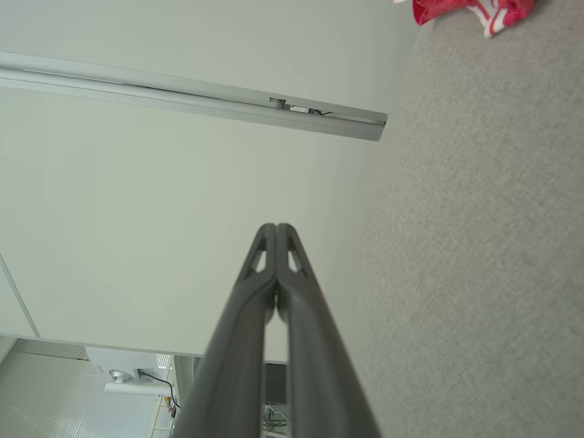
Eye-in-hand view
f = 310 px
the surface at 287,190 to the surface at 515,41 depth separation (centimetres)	58.0
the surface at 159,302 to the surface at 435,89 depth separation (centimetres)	74.0
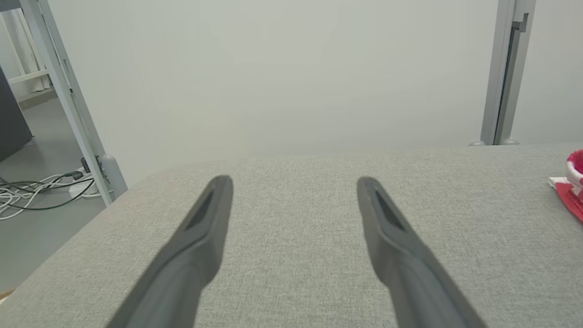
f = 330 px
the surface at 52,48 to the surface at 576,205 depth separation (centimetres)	53.8
